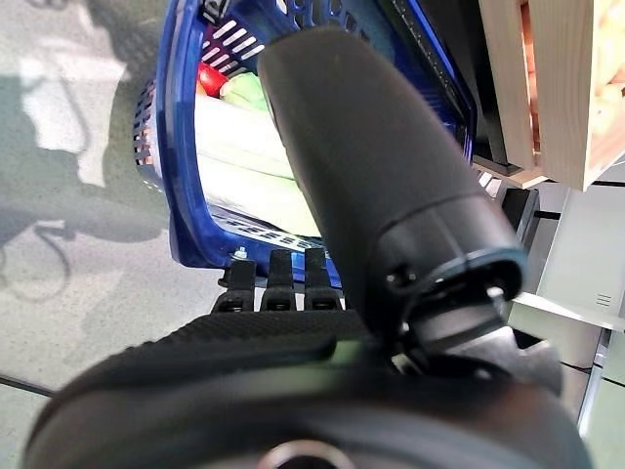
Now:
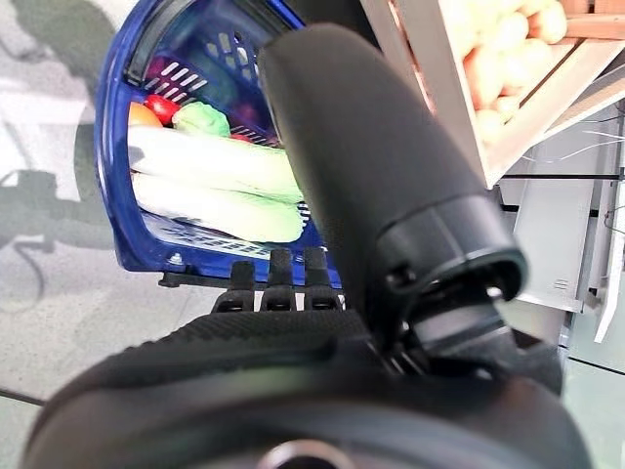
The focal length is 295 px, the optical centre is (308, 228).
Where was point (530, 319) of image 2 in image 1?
[564, 335]
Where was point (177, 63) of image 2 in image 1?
[234, 23]
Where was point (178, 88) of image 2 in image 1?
[229, 55]
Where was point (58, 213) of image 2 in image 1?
[89, 190]
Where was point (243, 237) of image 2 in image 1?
[289, 230]
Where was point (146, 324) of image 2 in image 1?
[173, 317]
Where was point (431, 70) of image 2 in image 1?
[545, 42]
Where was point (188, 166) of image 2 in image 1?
[239, 145]
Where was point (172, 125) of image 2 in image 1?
[220, 97]
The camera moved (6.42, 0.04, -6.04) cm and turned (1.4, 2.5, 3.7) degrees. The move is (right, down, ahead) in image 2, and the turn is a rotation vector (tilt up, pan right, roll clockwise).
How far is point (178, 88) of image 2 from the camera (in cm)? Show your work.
Match in image 1: (229, 55)
Lens distortion: small
With the camera's turn undone = (229, 55) rotated by (-1.4, -2.5, -3.7) degrees = (205, 68)
Disparity in x = 205 - 178 = 27 px
Pixels from centre = 205 - 308 = -103 px
Depth = (focal length * move right - pixels from centre * move ahead) / disparity = (295 * 6.42 - (-103) * (-6.04)) / 27 = (1893.9 - 622.12) / 27 = 1271.78 / 27 = 47.1 cm
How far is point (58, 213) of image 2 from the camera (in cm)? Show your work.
Match in image 1: (89, 190)
Lens distortion: small
With the camera's turn undone = (89, 190) rotated by (-1.4, -2.5, -3.7) degrees = (67, 211)
Disparity in x = 67 - 58 = 9 px, too small to triangulate
Depth ≈ 46.4 cm
